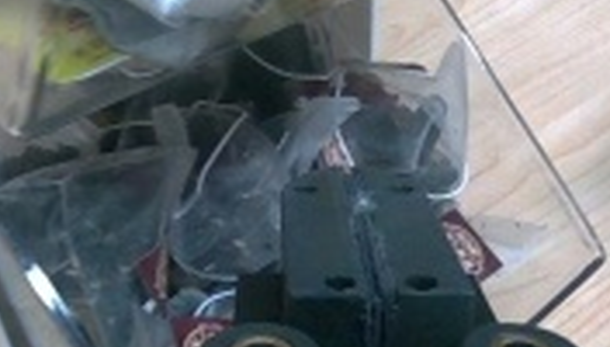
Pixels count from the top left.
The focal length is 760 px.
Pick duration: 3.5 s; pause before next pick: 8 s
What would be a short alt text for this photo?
Robot gripper over a clear bin of plastic packets
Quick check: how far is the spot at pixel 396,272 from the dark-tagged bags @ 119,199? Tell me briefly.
Around 97mm, point to point.
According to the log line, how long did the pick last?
3.5 s
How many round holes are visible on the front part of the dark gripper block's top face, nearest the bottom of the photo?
There are two round holes.
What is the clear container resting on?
The clear container is on a light wood-grain surface.
